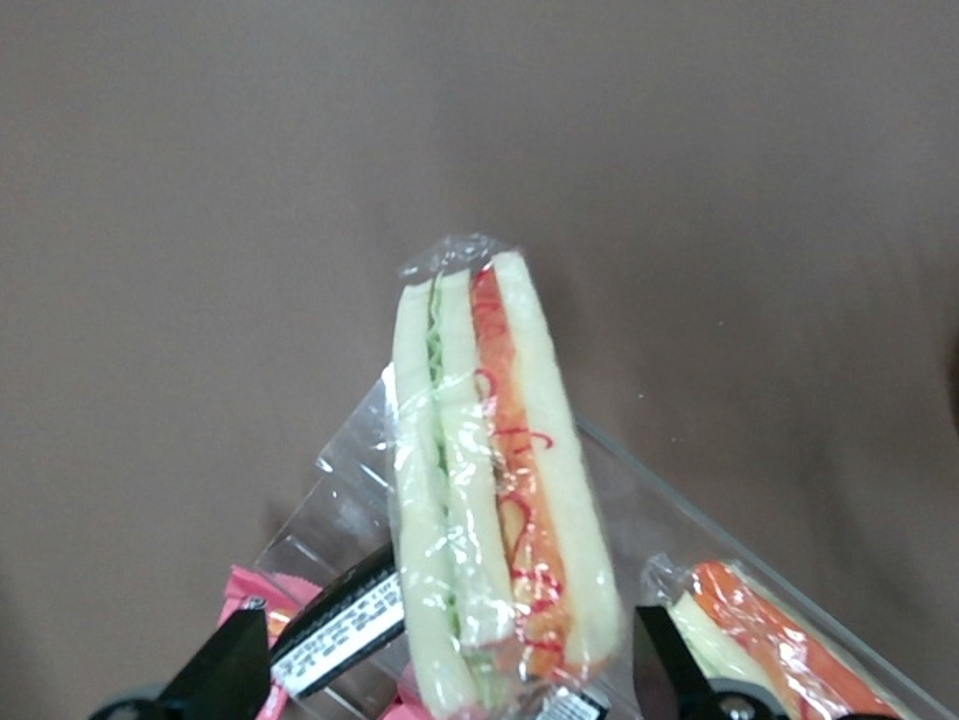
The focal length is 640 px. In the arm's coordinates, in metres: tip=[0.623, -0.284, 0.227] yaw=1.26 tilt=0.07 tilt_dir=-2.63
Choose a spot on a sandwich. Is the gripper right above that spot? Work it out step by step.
Sandwich: pixel (485, 493)
Spot straight below the gripper: (456, 614)
Offset right in the picture ~ 0.007 m
Offset up in the picture ~ 0.027 m
Picture right, in the arm's axes = (cos(yaw), sin(yaw)) = (cos(1.26), sin(1.26)) = (0.306, 0.952)
Picture up, in the arm's axes = (-sin(yaw), cos(yaw)) = (-0.952, 0.306)
Move = offset right * picture right + offset up * picture up = 0.007 * (0.306, 0.952) + 0.027 * (-0.952, 0.306) = (-0.024, 0.015) m
Target = tip + move = (0.623, -0.284) + (-0.024, 0.015) = (0.599, -0.269) m
Distance to move = sqrt((-0.024)**2 + 0.015**2) = 0.028 m
Lined up (within 0.02 m)? 0.028 >= 0.02, so no
